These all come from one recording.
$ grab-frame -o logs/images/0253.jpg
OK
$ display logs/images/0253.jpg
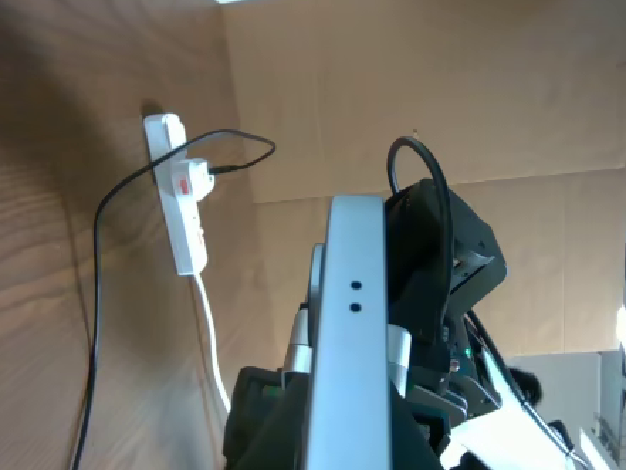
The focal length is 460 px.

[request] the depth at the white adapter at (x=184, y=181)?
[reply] 0.560 m
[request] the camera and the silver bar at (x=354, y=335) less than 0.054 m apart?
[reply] No
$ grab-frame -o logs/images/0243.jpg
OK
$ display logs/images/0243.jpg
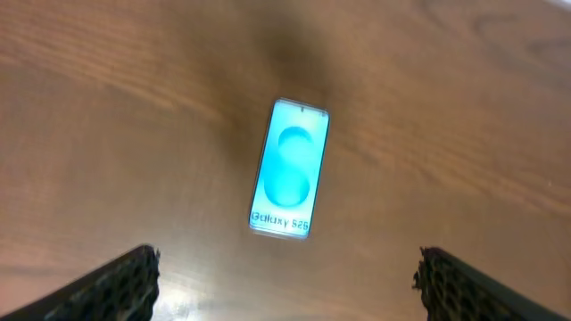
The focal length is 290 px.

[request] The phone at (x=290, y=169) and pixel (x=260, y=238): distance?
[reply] 0.082 m
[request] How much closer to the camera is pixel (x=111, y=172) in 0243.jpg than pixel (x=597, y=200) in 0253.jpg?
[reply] 0.601 m
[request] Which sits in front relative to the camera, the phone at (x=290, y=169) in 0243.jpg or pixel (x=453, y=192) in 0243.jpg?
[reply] The phone at (x=290, y=169) in 0243.jpg
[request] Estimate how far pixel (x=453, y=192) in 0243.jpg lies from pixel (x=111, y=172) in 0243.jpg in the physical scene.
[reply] 0.405 m
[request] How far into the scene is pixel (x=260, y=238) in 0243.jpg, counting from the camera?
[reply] 0.317 m
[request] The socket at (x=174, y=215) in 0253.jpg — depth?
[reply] 0.590 m
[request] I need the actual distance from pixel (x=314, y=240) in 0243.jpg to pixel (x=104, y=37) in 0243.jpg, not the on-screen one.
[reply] 0.320 m
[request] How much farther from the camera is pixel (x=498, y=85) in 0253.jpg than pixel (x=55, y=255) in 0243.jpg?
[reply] 0.595 m
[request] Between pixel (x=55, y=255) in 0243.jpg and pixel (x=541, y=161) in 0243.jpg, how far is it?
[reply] 0.607 m
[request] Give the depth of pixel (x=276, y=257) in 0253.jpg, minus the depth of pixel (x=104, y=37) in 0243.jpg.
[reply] 0.750 m
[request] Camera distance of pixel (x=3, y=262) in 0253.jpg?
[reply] 0.336 m
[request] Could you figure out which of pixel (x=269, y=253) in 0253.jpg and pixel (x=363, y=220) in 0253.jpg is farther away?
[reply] Pixel (x=269, y=253) in 0253.jpg
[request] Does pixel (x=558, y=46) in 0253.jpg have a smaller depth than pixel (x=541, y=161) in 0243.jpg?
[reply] No
